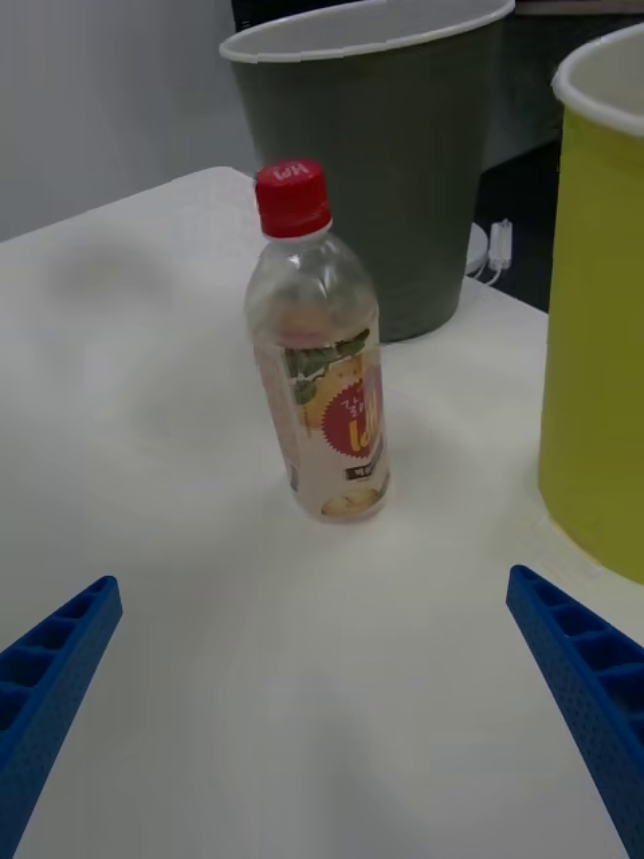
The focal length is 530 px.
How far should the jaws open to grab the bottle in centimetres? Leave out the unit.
6.3
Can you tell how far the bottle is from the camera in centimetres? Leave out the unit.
26.8
